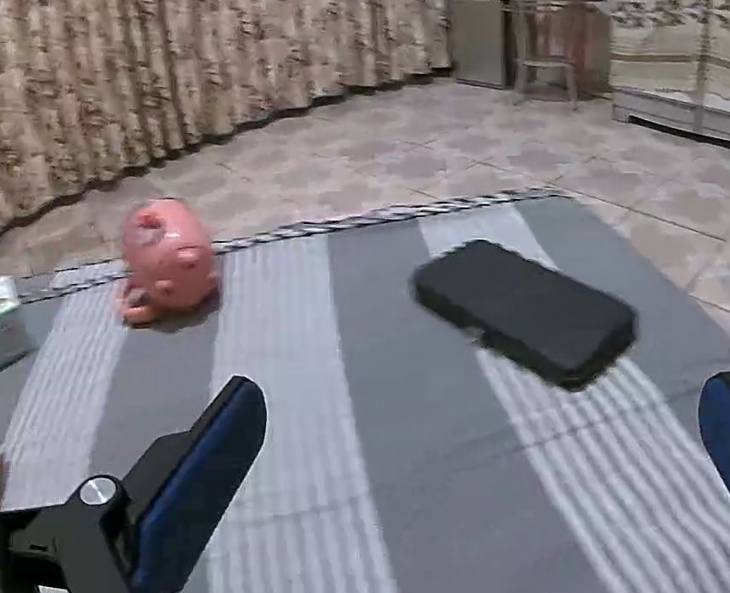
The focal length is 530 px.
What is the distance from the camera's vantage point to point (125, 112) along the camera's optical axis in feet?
6.78

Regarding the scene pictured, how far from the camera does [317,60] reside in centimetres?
254.5

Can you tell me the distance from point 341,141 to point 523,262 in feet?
6.34

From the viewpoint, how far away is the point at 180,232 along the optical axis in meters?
0.40

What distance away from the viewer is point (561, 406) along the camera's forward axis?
0.936 feet

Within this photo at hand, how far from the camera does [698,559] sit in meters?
0.18

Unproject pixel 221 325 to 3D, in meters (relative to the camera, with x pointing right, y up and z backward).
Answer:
(-0.112, -0.024, -0.401)

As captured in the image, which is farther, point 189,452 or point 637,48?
point 637,48

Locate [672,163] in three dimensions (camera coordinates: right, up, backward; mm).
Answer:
(1072, 459, -1603)

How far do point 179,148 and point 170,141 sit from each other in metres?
0.10

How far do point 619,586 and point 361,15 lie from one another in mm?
2844

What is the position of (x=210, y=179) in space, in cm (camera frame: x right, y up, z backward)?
(-63.3, 44.6, -204.3)

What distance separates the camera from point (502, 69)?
2574 millimetres

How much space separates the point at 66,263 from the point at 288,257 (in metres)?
1.51

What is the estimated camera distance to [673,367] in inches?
11.29

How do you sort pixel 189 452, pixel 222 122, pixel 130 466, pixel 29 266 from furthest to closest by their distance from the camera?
pixel 222 122 → pixel 29 266 → pixel 130 466 → pixel 189 452

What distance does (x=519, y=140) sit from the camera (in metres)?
1.96

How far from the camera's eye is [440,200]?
1.61 meters

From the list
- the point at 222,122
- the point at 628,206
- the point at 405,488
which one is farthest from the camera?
the point at 222,122

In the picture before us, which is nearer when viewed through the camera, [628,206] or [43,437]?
[43,437]

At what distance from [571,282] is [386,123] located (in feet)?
6.98

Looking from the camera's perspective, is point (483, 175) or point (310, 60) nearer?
point (483, 175)

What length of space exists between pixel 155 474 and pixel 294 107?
2.73 m
